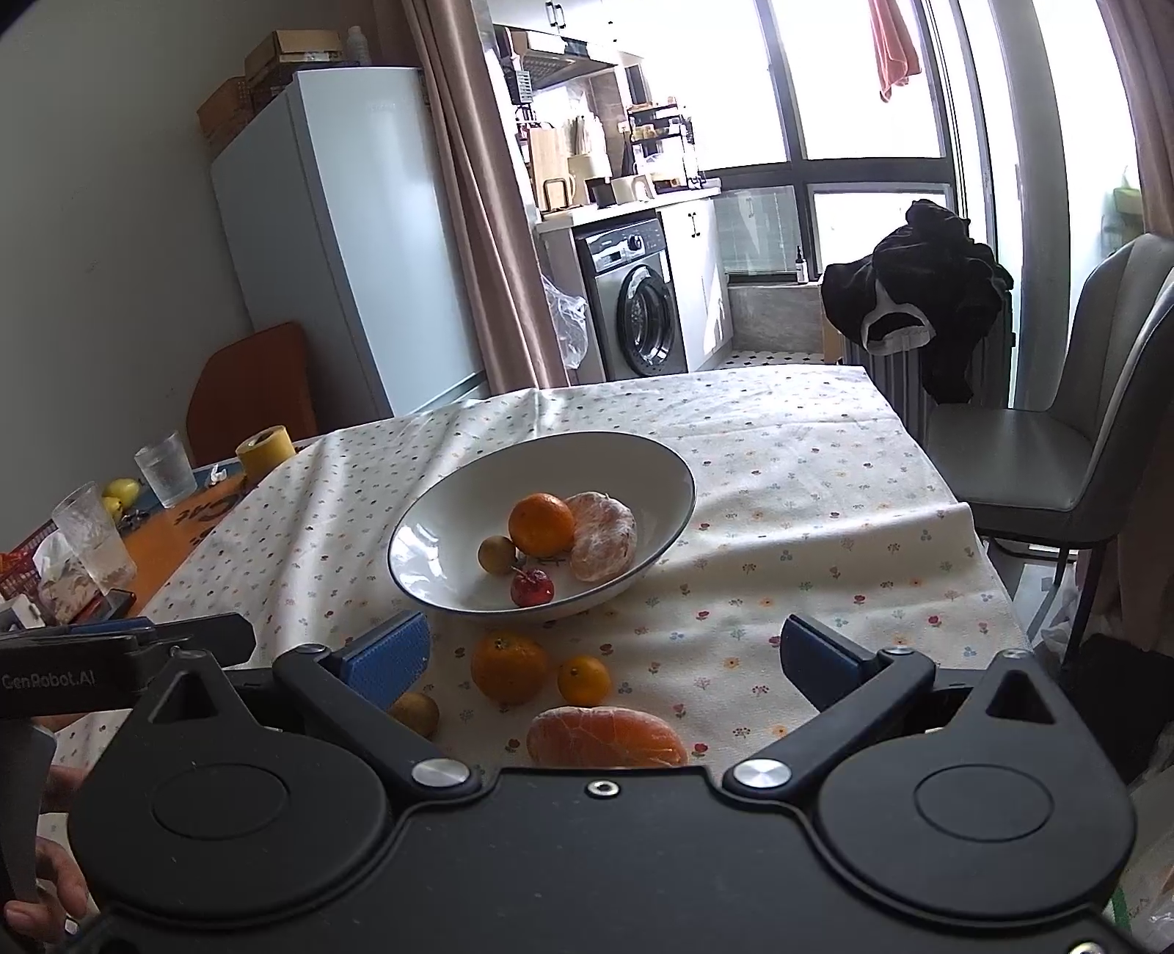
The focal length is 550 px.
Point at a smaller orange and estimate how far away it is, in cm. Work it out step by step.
Pixel: (585, 680)
Edges: (557, 681), (611, 681)
Span in the image = 611 - 557 = 54 px
Actual span ~ 2.6 cm
Distance from the camera = focal length * actual span / span in the image = 550 * 2.6 / 54 = 26.5 cm
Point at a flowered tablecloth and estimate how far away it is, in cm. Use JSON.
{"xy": [771, 470], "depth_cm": 40.5}
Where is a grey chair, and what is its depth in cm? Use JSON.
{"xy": [1057, 439], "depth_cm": 83.1}
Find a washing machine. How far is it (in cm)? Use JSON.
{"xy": [638, 309], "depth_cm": 199.6}
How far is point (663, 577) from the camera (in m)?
0.33
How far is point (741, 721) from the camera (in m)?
0.23
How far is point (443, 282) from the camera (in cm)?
125.9
